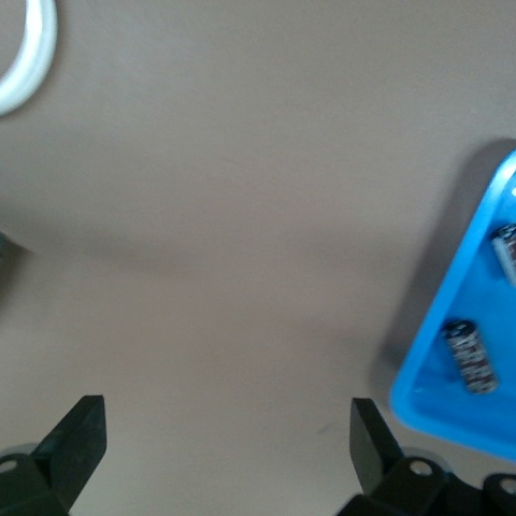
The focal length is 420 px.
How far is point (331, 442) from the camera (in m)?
0.419
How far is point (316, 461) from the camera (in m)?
0.426
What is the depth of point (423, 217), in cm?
35.4
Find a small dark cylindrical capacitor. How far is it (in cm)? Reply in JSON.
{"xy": [461, 335], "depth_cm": 35.0}
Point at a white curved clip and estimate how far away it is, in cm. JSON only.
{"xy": [27, 72], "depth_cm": 32.5}
